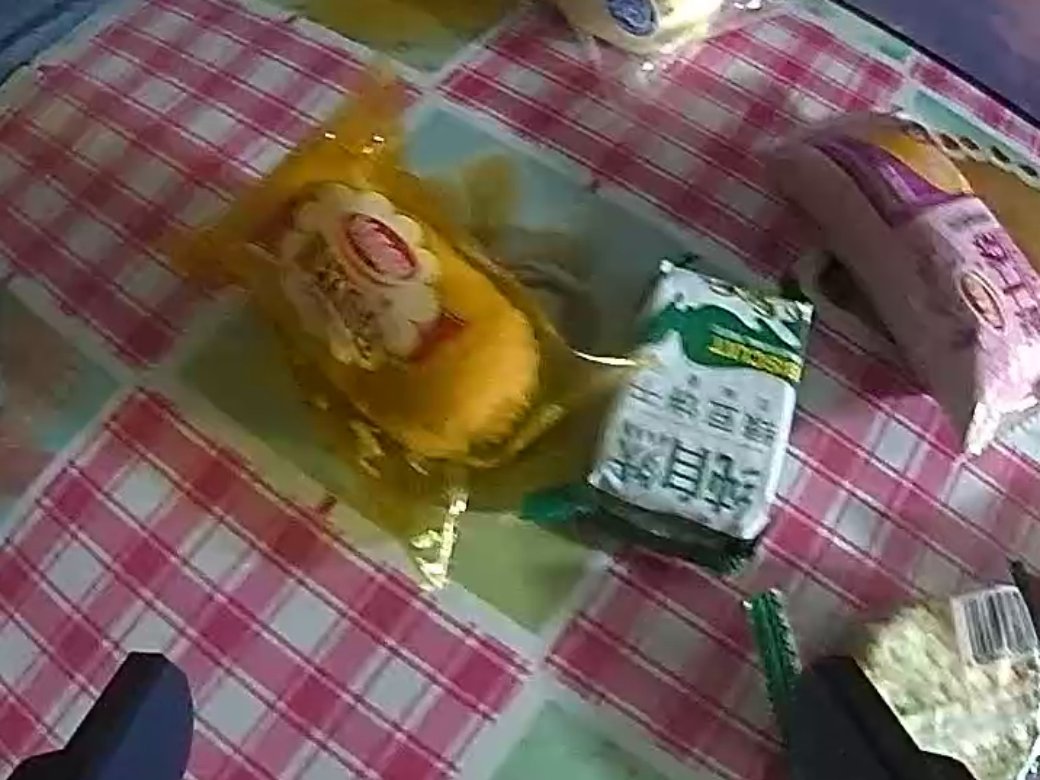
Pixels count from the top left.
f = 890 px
In this wrist photo, which way must the green-and-white packet be shifted sideways to sit at the horizontal centre? Return JSON. Answer: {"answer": "left"}
Is the green-and-white packet broader than 60 mm? Return JSON. Answer: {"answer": false}
